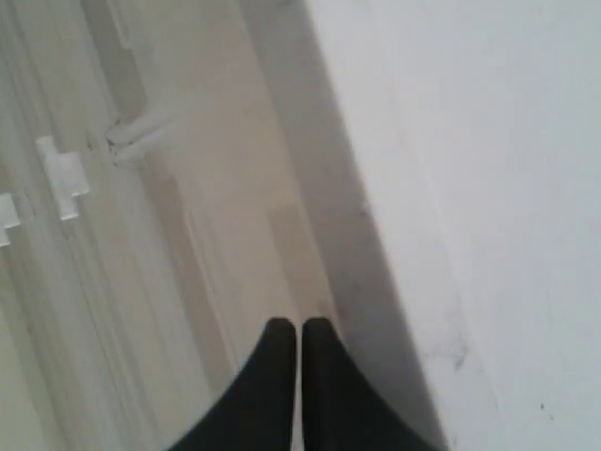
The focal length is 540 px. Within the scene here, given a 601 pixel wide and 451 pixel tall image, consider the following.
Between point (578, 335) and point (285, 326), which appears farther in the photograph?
point (578, 335)

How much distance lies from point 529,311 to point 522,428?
0.029 m

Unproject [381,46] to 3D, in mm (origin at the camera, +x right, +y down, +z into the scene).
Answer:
(17, -37, 112)

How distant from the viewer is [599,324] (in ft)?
0.550

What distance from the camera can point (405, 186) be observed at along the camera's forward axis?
109 mm

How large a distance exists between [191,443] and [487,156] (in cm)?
10.3

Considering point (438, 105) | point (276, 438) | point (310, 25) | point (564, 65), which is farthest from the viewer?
point (564, 65)

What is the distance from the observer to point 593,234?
0.176m

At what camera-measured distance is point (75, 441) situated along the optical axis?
0.277m

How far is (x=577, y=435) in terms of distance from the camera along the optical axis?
0.146m

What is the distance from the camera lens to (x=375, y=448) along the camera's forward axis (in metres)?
0.071

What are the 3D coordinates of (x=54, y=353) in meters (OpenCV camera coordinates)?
(-0.121, 0.063, 0.274)

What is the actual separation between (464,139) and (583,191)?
69 millimetres

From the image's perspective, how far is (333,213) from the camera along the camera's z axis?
107 mm

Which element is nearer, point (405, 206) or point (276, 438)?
point (276, 438)

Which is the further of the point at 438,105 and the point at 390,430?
the point at 438,105

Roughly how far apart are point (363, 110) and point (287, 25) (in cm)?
2.1

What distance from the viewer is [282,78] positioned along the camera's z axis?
0.346 ft

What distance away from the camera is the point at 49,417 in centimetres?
27.3

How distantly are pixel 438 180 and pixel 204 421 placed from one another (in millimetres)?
73

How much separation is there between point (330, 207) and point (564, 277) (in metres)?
0.088

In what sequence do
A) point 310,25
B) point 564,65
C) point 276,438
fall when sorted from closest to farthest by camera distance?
point 276,438
point 310,25
point 564,65

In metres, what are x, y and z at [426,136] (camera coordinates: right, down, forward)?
(0.028, -0.020, 0.122)
